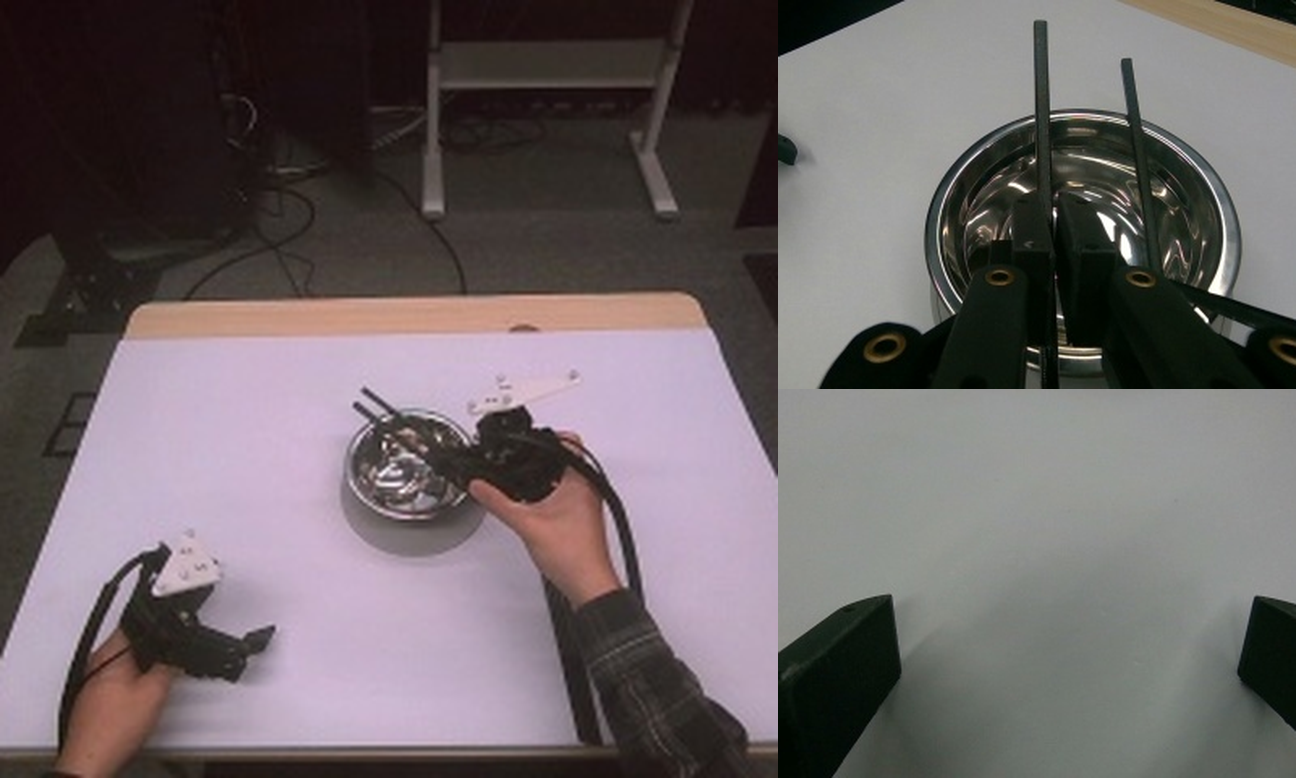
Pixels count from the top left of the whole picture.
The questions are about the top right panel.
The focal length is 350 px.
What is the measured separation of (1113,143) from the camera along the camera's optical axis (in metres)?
0.200

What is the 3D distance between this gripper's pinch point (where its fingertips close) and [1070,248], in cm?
3.5

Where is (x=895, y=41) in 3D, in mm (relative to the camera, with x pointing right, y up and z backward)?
(-151, 163, -363)

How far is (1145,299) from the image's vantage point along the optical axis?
6.4 centimetres

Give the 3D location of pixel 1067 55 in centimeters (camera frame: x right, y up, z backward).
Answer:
(2.7, 12.6, -32.2)

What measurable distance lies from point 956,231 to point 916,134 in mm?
136

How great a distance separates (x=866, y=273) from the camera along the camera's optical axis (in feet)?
0.680

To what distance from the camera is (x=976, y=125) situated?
27.7 centimetres

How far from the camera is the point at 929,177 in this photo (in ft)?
0.816

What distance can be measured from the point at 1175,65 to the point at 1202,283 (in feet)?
0.714

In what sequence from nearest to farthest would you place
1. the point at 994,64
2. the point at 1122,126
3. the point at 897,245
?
the point at 1122,126, the point at 897,245, the point at 994,64

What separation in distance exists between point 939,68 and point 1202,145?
236 millimetres

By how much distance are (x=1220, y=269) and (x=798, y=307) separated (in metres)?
0.223

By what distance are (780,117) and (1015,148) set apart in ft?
0.817

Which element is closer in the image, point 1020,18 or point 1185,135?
point 1185,135

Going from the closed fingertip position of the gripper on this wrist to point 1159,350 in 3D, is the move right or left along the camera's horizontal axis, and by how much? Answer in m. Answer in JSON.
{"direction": "right", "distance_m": 0.016}

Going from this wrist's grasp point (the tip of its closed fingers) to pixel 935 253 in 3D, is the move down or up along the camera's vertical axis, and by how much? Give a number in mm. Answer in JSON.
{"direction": "down", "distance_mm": 20}

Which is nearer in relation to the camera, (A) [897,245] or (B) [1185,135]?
(A) [897,245]

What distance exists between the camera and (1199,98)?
276 mm

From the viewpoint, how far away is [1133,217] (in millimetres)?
199

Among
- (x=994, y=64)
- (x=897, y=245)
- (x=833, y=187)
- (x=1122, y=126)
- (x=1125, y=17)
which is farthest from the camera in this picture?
(x=1125, y=17)

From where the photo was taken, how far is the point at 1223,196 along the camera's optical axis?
161 millimetres

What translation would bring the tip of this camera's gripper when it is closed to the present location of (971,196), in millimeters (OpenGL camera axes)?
(-37, 5, -75)

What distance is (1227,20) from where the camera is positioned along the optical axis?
0.375 meters

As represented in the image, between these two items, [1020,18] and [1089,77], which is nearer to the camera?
[1089,77]

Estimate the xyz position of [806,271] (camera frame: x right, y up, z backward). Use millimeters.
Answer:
(-145, -48, -211)

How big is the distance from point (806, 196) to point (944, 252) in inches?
6.19
